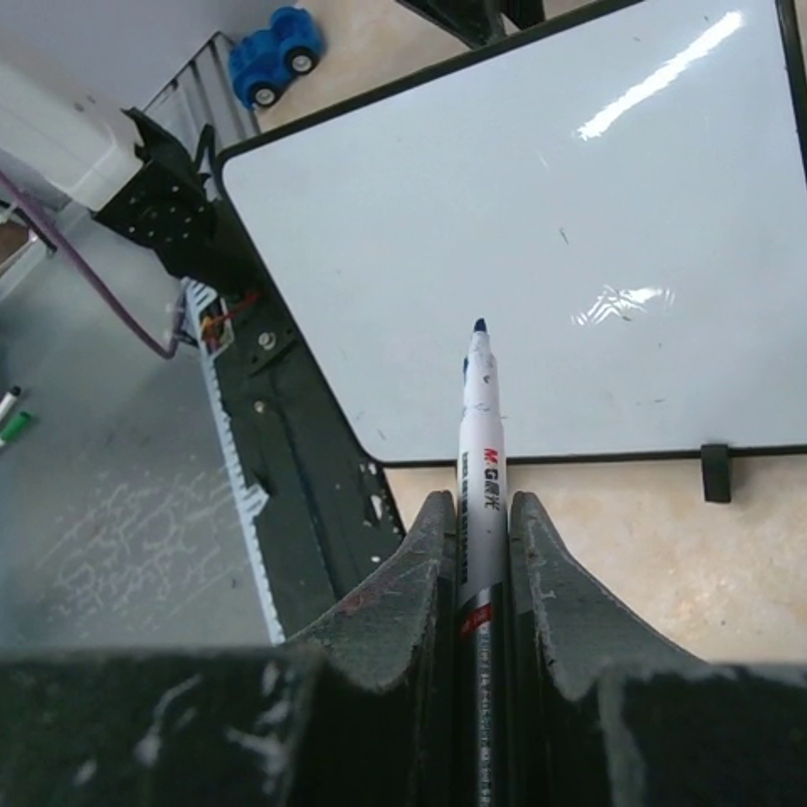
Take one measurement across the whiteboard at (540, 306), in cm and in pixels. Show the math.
Actual span ≈ 20.6 cm
Edges: (500, 48), (564, 458)
Span in pixels = √((564 - 500)² + (458 - 48)²) = 415 px
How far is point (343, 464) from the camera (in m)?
0.521
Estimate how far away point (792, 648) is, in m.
0.350
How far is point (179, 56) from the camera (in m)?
0.758
